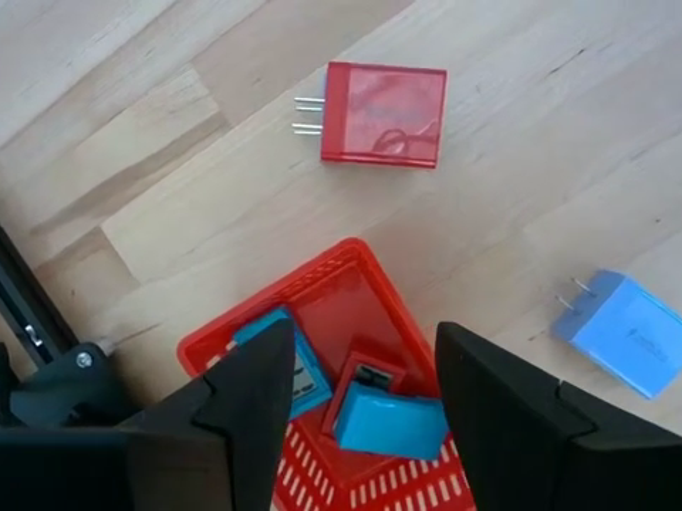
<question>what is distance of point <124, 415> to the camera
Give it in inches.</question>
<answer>11.0 in</answer>
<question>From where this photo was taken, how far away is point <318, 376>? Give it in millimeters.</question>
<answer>272 mm</answer>
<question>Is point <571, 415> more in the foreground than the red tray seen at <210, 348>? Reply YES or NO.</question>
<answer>YES</answer>
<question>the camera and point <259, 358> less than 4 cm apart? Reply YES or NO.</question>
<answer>NO</answer>
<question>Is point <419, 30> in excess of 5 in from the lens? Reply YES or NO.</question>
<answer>YES</answer>
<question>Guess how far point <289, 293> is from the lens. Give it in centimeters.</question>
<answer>25.3 cm</answer>
